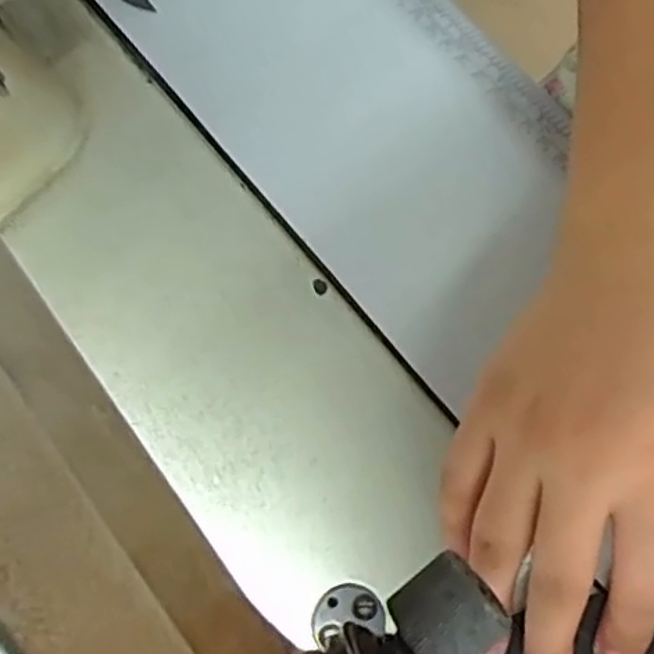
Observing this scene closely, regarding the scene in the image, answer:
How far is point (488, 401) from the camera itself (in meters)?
0.246

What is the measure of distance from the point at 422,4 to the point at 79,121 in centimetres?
15.2

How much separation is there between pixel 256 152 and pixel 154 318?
78 millimetres

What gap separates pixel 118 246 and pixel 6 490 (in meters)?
0.238

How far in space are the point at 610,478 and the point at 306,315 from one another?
134mm

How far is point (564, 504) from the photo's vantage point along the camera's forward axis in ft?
0.729

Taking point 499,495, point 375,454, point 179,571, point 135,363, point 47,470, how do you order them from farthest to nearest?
1. point 135,363
2. point 375,454
3. point 499,495
4. point 179,571
5. point 47,470

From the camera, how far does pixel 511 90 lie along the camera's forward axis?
31.5cm

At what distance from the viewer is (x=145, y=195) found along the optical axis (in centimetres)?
33.2

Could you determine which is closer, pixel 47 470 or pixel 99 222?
pixel 47 470

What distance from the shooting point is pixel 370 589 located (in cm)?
27.7

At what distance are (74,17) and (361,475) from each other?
230 millimetres

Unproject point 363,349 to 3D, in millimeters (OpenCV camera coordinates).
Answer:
(15, 8, 296)

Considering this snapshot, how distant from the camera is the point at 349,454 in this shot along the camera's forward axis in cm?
28.9

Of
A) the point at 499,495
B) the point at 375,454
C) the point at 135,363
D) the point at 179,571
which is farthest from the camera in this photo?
the point at 135,363

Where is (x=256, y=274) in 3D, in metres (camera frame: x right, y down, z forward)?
(-0.025, -0.021, 0.313)

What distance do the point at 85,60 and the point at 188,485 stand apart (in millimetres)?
183

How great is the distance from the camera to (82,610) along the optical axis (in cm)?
9.4

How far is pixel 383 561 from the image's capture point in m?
0.277

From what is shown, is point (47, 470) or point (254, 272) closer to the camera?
point (47, 470)

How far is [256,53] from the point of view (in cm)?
32.8

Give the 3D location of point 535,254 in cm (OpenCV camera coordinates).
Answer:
(8.0, -2.8, 28.4)
